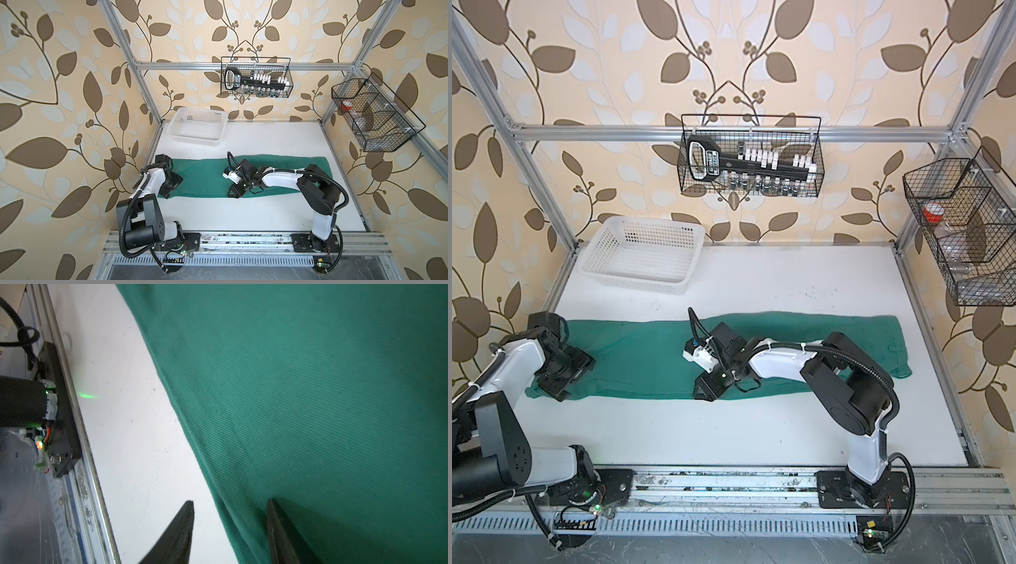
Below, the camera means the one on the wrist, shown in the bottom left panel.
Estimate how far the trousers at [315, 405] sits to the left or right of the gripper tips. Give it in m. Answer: Close to 0.05 m right.
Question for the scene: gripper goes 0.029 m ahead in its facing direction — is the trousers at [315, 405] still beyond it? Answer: no
